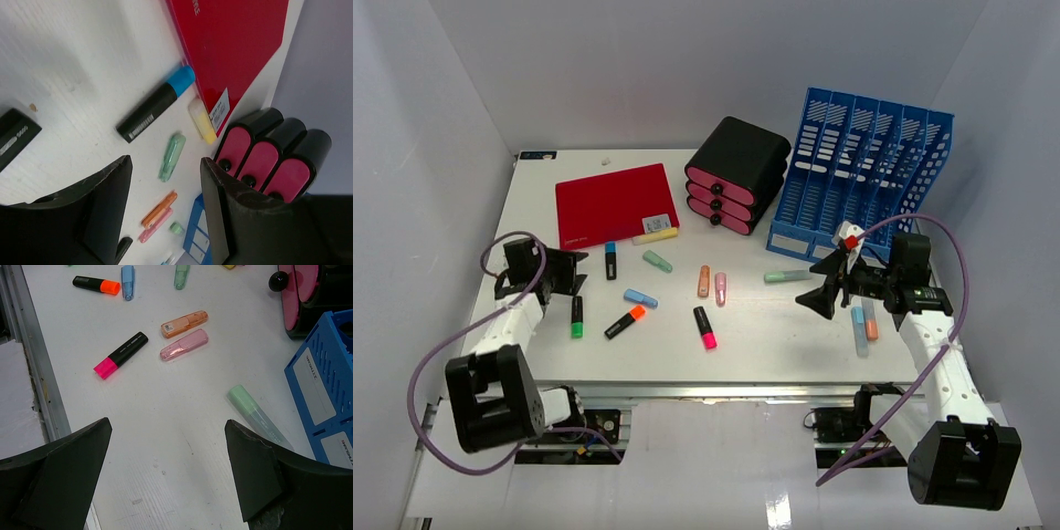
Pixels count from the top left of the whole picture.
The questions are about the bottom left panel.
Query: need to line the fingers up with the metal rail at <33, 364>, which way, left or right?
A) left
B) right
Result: A
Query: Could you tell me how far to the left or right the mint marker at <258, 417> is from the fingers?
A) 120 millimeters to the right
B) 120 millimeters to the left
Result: A
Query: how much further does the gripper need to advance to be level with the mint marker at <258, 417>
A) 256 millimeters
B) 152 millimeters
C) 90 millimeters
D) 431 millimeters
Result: C
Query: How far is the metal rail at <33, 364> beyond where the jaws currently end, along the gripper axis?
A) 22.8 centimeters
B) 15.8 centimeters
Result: A
